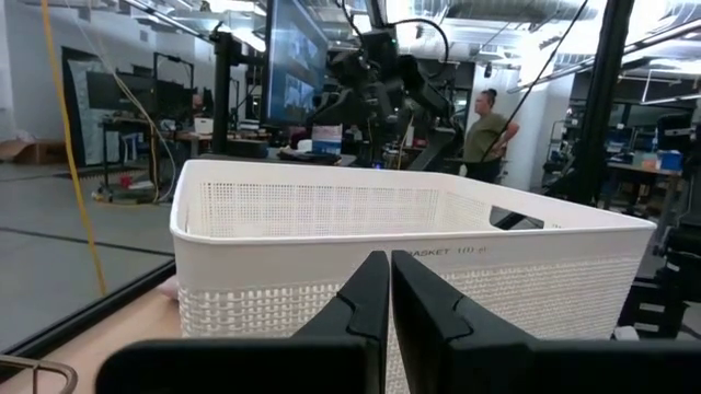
pixel (283, 192) z distance from camera = 44 centimetres
pixel (313, 314) camera distance = 18 centimetres
Euclidean distance pixel (90, 263) to pixel (313, 314) = 311 centimetres
pixel (520, 198) range from camera = 41 centimetres
pixel (90, 263) camera depth = 259 centimetres
